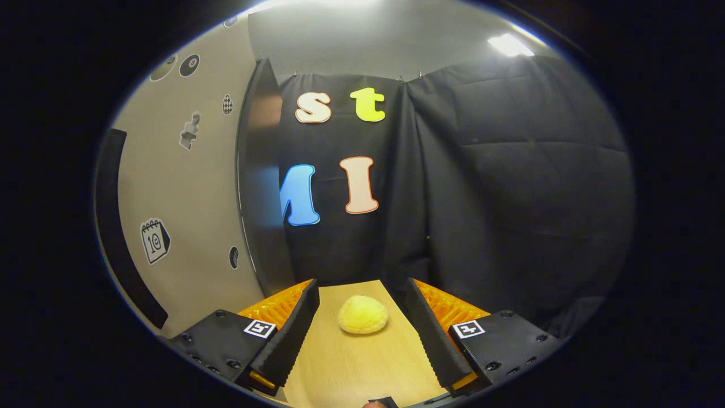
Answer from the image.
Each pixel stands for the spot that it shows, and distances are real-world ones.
The distance from the point at 386,206 to the point at 493,303 is 80 cm.
The distance from the point at 255,266 to the point at 460,258 is 81 cm.
The distance from the point at 483,217 to the point at 471,218 is 6 cm.
Measured from the camera, the farther of the point at 471,218 and the point at 255,266 is the point at 471,218.
Relative to the camera, the point at 386,206 is deeper than the point at 460,258 by 17 cm.
Relative to the camera, the point at 424,176 sits at a depth of 88 cm.
